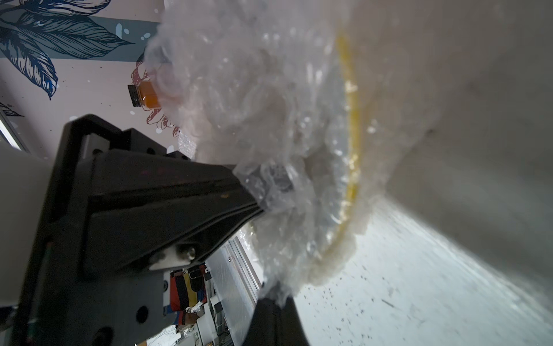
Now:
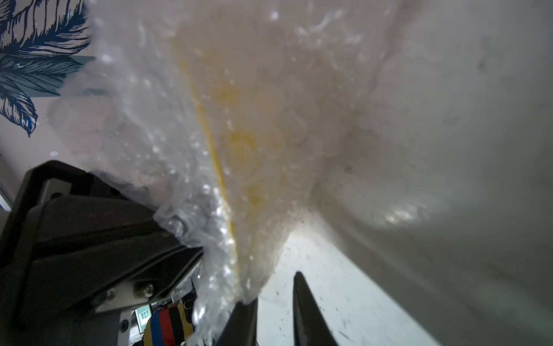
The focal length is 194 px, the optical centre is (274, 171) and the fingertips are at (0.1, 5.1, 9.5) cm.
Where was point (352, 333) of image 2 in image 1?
[399, 301]
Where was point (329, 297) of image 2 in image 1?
[375, 266]
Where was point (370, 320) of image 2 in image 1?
[426, 288]
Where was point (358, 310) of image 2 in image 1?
[412, 279]
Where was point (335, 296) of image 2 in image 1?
[384, 265]
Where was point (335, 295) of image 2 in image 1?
[384, 264]
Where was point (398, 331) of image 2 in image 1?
[463, 299]
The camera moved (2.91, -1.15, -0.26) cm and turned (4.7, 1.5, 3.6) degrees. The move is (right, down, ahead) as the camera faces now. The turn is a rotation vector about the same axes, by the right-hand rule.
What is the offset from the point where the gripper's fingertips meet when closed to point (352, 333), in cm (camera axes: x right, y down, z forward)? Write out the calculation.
Match in image 1: (399, 301)
Lens distortion: small
Corrected for the turn = (399, 301) rotated by (-4.7, -1.5, -3.6) degrees = (408, 314)
Shift in x = 408 - 352 = 56 px
Pixels from centre = 408 - 274 = 134 px
Depth = (focal length * move right - pixels from centre * move ahead) / shift = (194 * 2.91 - 134 * (-0.26)) / 56 = (564.54 - (-34.84)) / 56 = 599.38 / 56 = 10.7 cm
Right of the camera: about 4.3 cm
Down from the camera: about 8.3 cm
Offset = (right, down, depth) - fingertips = (4.3, 8.3, 10.7) - (0.1, 5.1, 9.5) = (4.2, 3.2, 1.2) cm
Between the fingers? no
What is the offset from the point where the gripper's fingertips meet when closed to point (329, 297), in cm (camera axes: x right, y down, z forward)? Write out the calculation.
Match in image 1: (375, 266)
Lens distortion: small
Corrected for the turn = (375, 266) rotated by (-4.7, -1.5, -3.6) degrees = (379, 278)
Shift in x = 379 - 329 = 50 px
Pixels from centre = 379 - 274 = 105 px
Depth = (focal length * move right - pixels from centre * move ahead) / shift = (194 * 2.91 - 105 * (-0.26)) / 50 = (564.54 - (-27.3)) / 50 = 591.84 / 50 = 11.8 cm
Right of the camera: about 3.3 cm
Down from the camera: about 7.1 cm
Offset = (right, down, depth) - fingertips = (3.3, 7.1, 11.8) - (0.1, 5.1, 9.5) = (3.2, 2.0, 2.3) cm
Between the fingers? no
